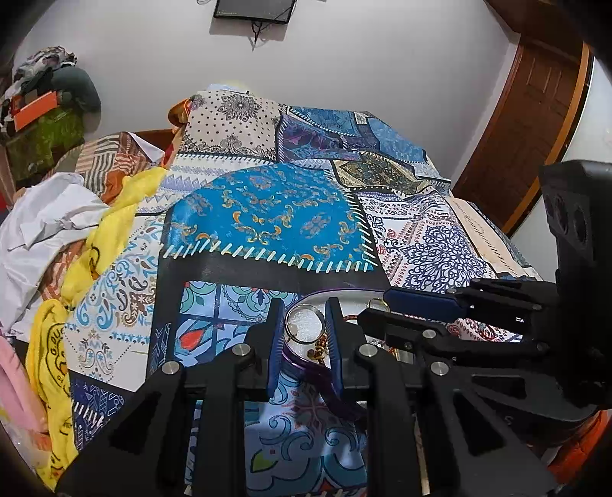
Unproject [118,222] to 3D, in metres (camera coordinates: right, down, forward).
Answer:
(-0.264, -0.033, 0.249)

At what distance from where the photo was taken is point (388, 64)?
3.662 feet

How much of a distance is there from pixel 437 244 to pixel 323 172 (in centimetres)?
24.9

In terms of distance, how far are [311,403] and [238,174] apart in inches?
10.33

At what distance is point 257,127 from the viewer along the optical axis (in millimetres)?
478

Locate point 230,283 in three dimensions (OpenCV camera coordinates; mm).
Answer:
(-61, 30, 178)

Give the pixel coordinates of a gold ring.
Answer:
(304, 321)

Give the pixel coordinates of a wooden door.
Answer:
(536,115)

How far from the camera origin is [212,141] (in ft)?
1.455

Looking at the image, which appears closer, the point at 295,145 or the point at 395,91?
the point at 295,145

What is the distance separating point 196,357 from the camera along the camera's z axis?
138 mm

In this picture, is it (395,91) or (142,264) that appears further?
(395,91)

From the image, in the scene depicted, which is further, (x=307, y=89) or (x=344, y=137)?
(x=307, y=89)

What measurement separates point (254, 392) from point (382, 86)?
5.597 feet

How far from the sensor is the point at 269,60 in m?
1.005

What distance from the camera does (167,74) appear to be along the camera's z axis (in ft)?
2.881

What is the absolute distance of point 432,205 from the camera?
316 millimetres

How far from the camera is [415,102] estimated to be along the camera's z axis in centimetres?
136.1

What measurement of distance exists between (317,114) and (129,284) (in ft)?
2.449
